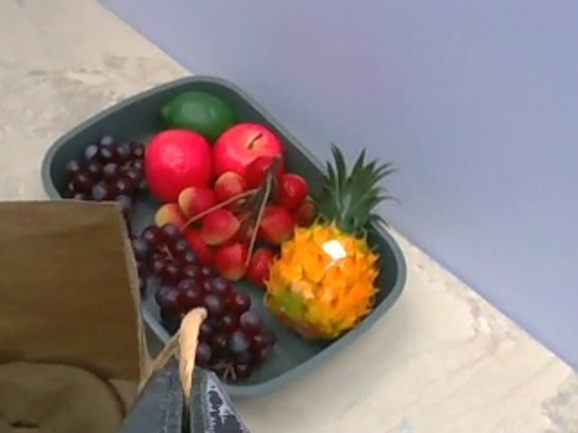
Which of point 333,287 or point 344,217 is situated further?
point 344,217

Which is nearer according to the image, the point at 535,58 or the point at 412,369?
the point at 535,58

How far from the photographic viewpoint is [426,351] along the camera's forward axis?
2.407 ft

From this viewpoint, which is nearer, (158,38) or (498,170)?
(498,170)

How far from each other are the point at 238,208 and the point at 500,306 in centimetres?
30.2

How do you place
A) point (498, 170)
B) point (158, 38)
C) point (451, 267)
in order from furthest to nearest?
point (158, 38)
point (451, 267)
point (498, 170)

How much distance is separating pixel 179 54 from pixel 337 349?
0.456 m

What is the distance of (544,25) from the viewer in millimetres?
594

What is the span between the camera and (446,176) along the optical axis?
0.737m

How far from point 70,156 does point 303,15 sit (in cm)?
27.9

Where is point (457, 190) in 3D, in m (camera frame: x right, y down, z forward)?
(0.164, -0.023, 0.734)

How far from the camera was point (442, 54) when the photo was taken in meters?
0.666

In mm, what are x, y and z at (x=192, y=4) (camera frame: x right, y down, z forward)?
(-115, -245, 843)

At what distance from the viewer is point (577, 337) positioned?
73.4 cm

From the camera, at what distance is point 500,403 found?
71.4 cm

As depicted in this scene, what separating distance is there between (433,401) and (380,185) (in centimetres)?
24.2

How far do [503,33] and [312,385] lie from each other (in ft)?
1.159

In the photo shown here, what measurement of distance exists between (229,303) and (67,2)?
53.0 cm

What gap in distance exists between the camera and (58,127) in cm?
81.7

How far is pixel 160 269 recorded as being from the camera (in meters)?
0.693

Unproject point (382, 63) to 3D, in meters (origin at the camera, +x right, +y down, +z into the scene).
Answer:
(0.086, -0.144, 0.713)

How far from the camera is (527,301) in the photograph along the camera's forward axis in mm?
752

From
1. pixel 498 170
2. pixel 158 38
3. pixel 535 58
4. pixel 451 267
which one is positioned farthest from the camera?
pixel 158 38
